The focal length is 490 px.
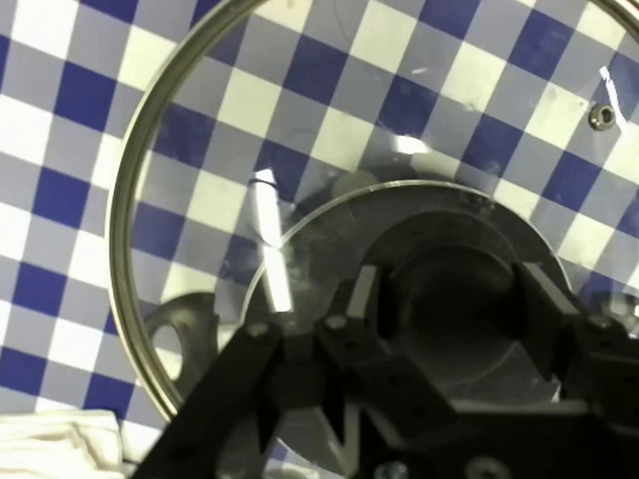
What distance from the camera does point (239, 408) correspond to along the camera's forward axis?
0.095 metres

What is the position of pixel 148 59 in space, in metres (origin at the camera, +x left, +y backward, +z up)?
(0.133, -0.394, 0.141)

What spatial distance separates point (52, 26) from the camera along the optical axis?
1.274 feet

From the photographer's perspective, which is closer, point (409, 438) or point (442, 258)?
point (409, 438)

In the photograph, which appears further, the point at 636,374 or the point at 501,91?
the point at 501,91

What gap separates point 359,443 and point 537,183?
1.231ft

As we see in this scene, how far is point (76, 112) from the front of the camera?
0.407 metres

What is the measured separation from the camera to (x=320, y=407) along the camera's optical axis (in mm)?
119

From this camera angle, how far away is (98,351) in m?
0.468

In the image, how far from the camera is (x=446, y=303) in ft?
0.478

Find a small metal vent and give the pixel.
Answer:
(602,117)

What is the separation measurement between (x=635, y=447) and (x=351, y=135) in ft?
1.161

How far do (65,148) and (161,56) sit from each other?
11.0 centimetres

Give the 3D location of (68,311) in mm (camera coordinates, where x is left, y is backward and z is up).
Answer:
(224, -457, -64)

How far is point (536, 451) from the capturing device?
0.278 ft

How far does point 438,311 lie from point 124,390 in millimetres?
418

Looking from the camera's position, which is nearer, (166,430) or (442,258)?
(166,430)

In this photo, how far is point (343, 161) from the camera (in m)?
0.413
